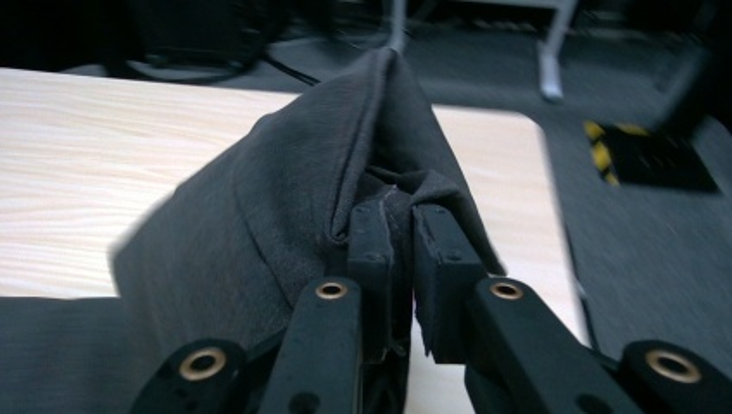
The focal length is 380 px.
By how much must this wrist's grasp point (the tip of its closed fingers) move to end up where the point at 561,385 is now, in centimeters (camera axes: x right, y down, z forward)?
(1.7, 1.7, -6.4)

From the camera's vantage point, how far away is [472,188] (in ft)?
1.26

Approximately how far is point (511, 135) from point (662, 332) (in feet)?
2.71

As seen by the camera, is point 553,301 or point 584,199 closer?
point 553,301

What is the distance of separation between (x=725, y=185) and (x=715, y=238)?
0.28 m

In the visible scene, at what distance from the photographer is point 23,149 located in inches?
17.33

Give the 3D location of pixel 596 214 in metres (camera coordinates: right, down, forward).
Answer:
(0.718, 0.026, 1.160)

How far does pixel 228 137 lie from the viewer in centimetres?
45.1

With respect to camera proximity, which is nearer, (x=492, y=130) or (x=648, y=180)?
(x=492, y=130)

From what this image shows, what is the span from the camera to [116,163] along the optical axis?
0.42m

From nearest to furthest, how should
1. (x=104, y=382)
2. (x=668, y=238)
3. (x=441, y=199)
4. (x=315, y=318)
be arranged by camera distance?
(x=315, y=318) < (x=441, y=199) < (x=104, y=382) < (x=668, y=238)

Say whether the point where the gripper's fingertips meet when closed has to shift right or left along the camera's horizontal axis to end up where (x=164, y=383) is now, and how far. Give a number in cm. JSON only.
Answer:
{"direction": "left", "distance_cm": 3.8}

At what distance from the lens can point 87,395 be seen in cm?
25.4

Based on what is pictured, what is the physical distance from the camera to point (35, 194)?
0.39 m

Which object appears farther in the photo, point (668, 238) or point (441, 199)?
point (668, 238)

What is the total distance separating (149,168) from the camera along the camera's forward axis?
16.37 inches

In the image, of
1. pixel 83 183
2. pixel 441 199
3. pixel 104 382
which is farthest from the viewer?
pixel 83 183

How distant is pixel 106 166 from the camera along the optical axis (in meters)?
0.42

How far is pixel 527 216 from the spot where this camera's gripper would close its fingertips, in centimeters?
29.0

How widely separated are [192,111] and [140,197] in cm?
15.3

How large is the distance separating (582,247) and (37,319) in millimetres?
1185

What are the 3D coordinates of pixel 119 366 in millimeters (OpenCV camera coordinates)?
(-174, 114, 264)

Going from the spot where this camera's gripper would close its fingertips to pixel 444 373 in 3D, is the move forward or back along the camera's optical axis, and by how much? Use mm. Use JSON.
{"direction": "forward", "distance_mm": 156}

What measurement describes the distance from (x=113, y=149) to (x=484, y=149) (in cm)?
43.2

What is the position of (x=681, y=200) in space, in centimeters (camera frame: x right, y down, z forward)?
(101.5, -1.8, 119.6)

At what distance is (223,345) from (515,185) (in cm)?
37.6

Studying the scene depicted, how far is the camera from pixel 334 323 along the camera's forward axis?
0.202 feet
